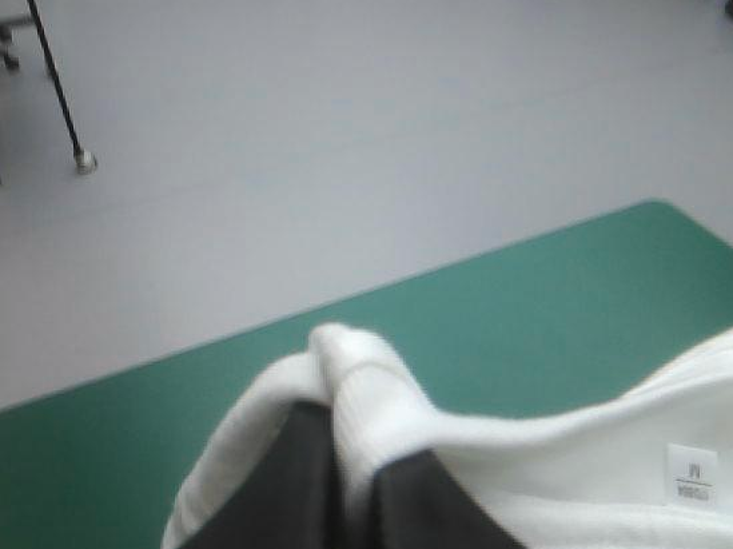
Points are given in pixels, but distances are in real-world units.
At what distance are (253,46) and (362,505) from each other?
3.81 metres

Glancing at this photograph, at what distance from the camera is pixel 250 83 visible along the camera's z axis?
3295 millimetres

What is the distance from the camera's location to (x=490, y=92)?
3168mm

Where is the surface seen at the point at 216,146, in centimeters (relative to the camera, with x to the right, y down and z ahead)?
(-65.4, -56.2, 286.2)

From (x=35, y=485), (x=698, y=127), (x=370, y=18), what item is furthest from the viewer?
(x=370, y=18)

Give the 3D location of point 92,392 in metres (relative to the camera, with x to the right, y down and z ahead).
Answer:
(-0.321, 0.138, 0.774)

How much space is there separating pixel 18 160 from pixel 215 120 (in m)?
0.86

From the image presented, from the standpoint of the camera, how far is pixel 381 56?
3501mm

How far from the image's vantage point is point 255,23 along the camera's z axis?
3868 millimetres

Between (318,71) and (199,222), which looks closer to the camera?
(199,222)

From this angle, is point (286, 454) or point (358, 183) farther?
point (358, 183)

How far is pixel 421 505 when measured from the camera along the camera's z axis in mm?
79

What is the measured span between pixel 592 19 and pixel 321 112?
1810 mm

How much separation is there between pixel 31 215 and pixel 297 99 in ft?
4.29

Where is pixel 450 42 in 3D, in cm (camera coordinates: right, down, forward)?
(46.0, -127.6, 361.6)

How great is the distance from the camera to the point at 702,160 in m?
2.70

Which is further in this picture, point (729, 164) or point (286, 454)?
point (729, 164)

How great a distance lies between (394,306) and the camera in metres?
0.87

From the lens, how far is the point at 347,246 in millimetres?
2330

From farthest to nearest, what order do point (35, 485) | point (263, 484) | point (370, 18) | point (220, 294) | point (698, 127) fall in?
point (370, 18)
point (698, 127)
point (220, 294)
point (35, 485)
point (263, 484)

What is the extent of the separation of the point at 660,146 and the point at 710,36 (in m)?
1.25

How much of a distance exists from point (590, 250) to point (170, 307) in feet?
4.99

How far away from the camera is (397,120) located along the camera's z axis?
2990 mm
